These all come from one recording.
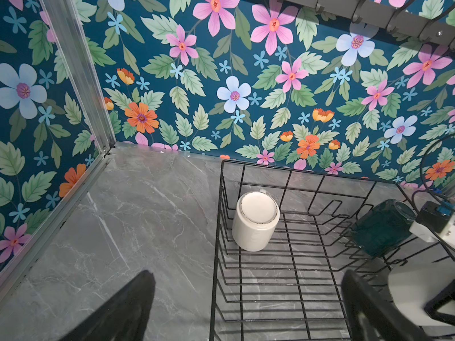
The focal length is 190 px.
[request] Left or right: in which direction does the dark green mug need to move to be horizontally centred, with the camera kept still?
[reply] left
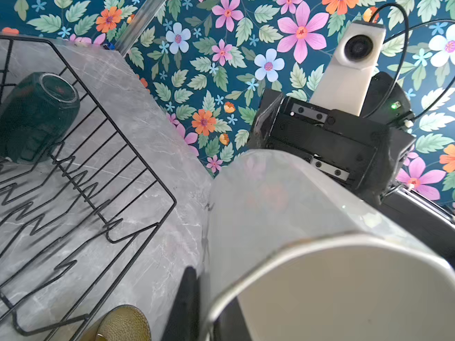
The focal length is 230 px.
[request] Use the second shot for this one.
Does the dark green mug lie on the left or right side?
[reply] left
